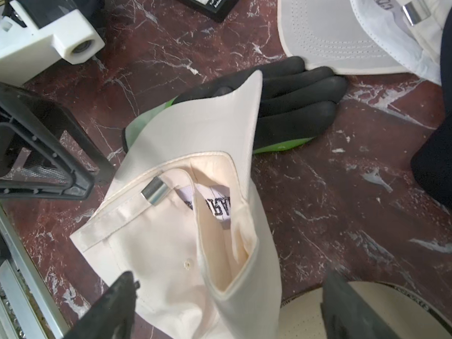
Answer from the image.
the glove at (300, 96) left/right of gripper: right
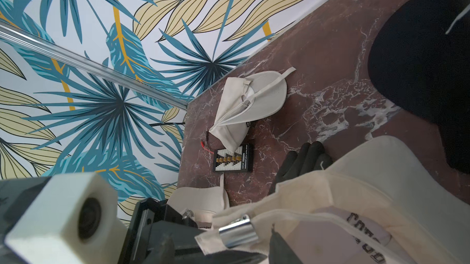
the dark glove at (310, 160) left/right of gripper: right
